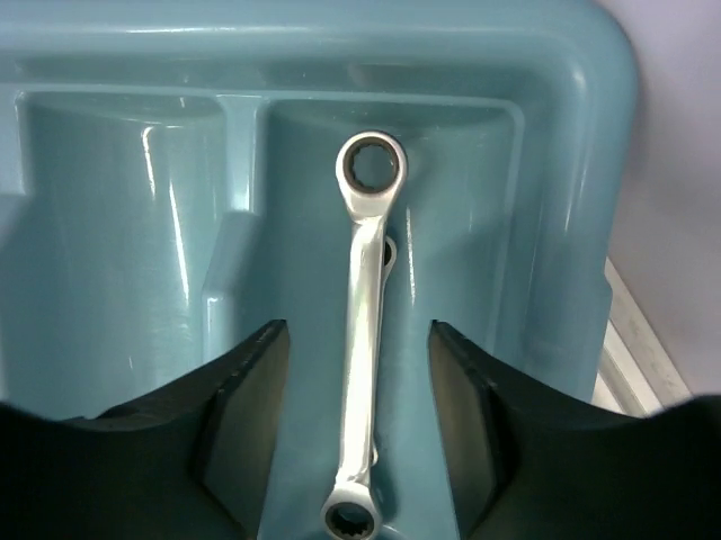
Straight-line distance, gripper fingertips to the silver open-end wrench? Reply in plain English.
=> Distance from the fingertips to the silver open-end wrench: 160 millimeters.
